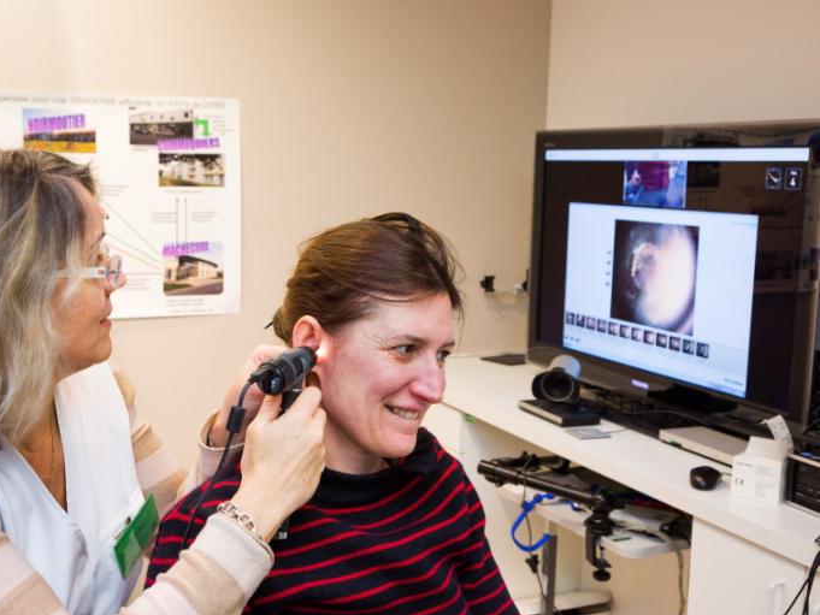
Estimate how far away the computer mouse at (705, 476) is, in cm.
200.4
